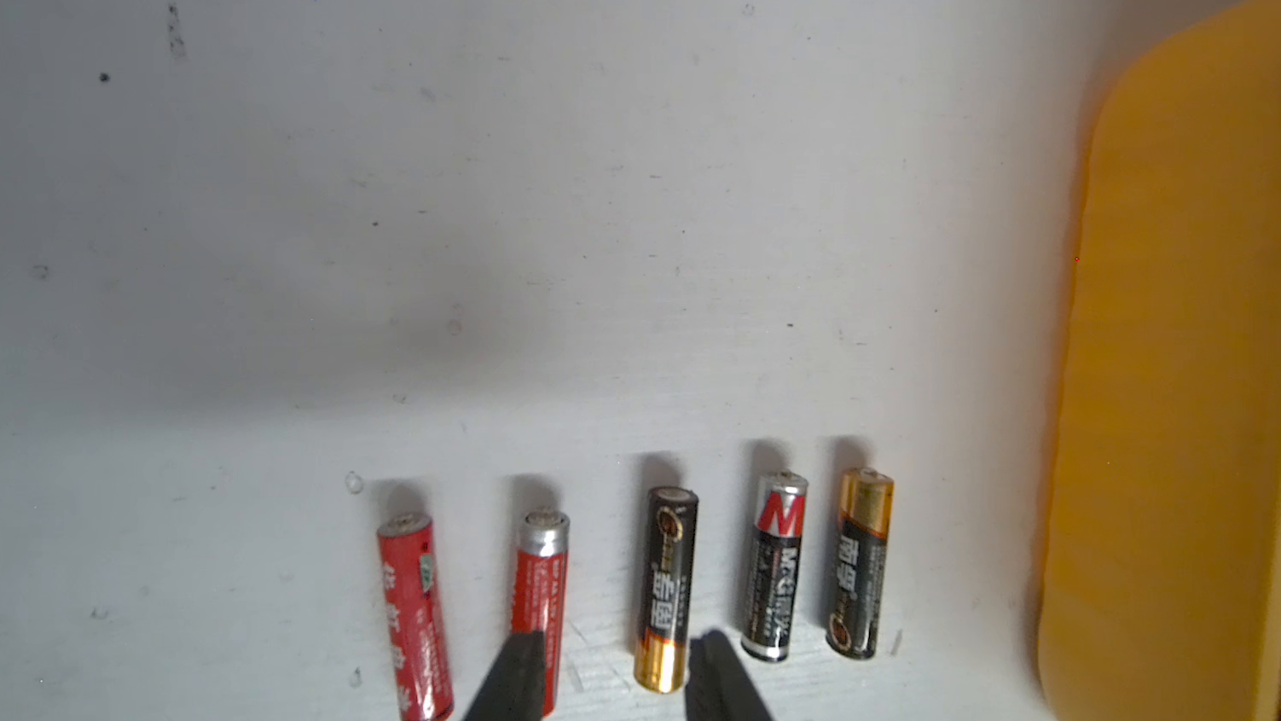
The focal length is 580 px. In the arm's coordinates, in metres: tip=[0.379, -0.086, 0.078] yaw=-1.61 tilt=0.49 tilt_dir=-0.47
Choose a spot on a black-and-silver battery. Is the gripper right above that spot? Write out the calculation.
Black-and-silver battery: at (774, 572)
Going straight down, the gripper lands at: (574, 530)
Error right in the image ≈ 0.055 m
Error up in the image ≈ -0.014 m
Image right, in the arm's axes = (cos(yaw), sin(yaw)) = (cos(-1.61), sin(-1.61)) = (-0.039, -0.999)
Image up, in the arm's axes = (-sin(yaw), cos(yaw)) = (0.999, -0.039)
Move = error right × image right + error up × image up = 0.055 × (-0.039, -0.999) + (-0.014) × (0.999, -0.039) = (-0.016, -0.054) m
Target = tip + move = (0.379, -0.086) + (-0.016, -0.054) = (0.363, -0.140) m
Distance to move = √((-0.016)² + (-0.054)²) = 0.056 m
Lined up (within 0.02 m)? 0.056 ≥ 0.02, so no
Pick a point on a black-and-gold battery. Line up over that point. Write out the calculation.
Black-and-gold battery: at (667, 590)
Going straight down, the gripper lands at: (574, 530)
Error right in the image ≈ 0.024 m
Error up in the image ≈ -0.015 m
Image right, in the arm's axes = (cos(yaw), sin(yaw)) = (cos(-1.61), sin(-1.61)) = (-0.039, -0.999)
Image up, in the arm's axes = (-sin(yaw), cos(yaw)) = (0.999, -0.039)
Move = error right × image right + error up × image up = 0.024 × (-0.039, -0.999) + (-0.015) × (0.999, -0.039) = (-0.016, -0.023) m
Target = tip + move = (0.379, -0.086) + (-0.016, -0.023) = (0.363, -0.109) m
Distance to move = √((-0.016)² + (-0.023)²) = 0.028 m
Lined up before the move (within 0.02 m)? 0.028 ≥ 0.02, so no
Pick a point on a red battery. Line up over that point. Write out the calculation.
Red battery: at (540, 598)
Going straight down, the gripper lands at: (574, 530)
Error right in the image ≈ -0.009 m
Error up in the image ≈ -0.014 m
Image right, in the arm's axes = (cos(yaw), sin(yaw)) = (cos(-1.61), sin(-1.61)) = (-0.039, -0.999)
Image up, in the arm's axes = (-sin(yaw), cos(yaw)) = (0.999, -0.039)
Move = error right × image right + error up × image up = -0.009 × (-0.039, -0.999) + (-0.014) × (0.999, -0.039) = (-0.014, 0.010) m
Target = tip + move = (0.379, -0.086) + (-0.014, 0.010) = (0.365, -0.076) m
Distance to move = √((-0.014)² + 0.010²) = 0.017 m
Lined up before the move (within 0.02 m)? 0.017 < 0.02, so yes
